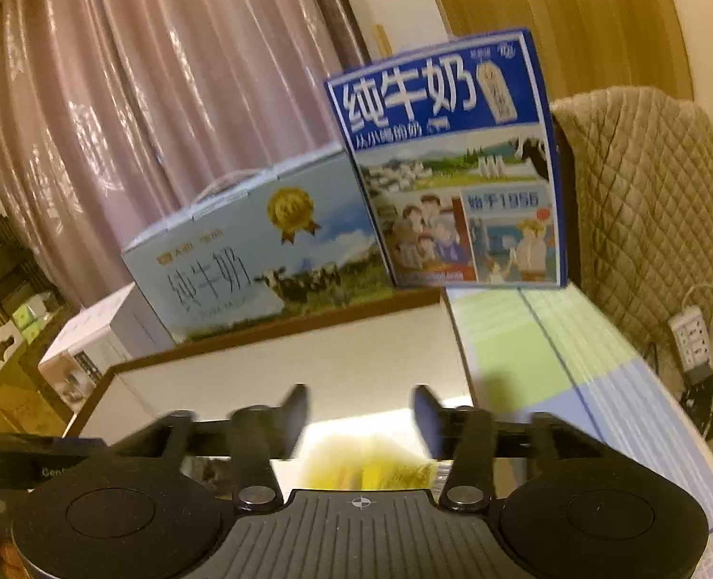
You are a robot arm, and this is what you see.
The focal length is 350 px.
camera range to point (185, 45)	37 inches
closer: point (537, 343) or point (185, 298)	point (537, 343)
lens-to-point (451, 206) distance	14 inches
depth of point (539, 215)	13 inches
